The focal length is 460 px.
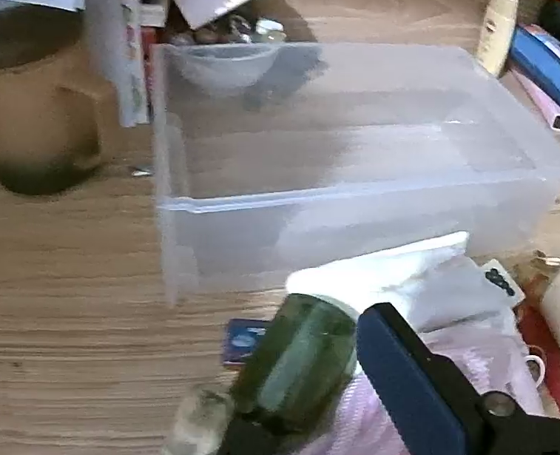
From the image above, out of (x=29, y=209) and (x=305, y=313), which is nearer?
(x=305, y=313)

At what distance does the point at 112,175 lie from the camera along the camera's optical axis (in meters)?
0.309

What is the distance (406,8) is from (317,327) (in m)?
0.402

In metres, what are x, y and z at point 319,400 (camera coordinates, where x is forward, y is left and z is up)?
(0.178, -0.019, -0.071)

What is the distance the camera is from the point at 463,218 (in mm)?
248

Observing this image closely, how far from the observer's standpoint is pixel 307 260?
9.51 inches

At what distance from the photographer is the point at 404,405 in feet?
0.305

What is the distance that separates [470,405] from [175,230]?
0.149m

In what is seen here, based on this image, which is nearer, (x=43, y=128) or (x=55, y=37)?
(x=55, y=37)

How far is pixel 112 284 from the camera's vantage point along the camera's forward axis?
24.6 cm

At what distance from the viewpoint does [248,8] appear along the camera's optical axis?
0.372 m

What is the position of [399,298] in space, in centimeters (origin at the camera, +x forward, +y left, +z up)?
(20.8, -5.7, -3.4)

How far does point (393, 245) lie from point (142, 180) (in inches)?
6.94

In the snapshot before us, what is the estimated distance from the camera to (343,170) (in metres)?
0.337

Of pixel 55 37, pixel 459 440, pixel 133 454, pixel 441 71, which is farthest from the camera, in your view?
pixel 441 71

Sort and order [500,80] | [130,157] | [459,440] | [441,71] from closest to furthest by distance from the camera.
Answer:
[459,440] → [130,157] → [441,71] → [500,80]

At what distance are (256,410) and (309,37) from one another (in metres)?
0.388

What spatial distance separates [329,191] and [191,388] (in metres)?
0.114

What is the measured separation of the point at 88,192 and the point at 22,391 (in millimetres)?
151

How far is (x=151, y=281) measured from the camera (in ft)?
0.824

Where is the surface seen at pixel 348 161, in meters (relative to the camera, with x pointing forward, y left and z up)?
(0.343, -0.053, 0.049)

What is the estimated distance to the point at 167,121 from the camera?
233 millimetres

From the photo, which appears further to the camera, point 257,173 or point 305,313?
point 257,173
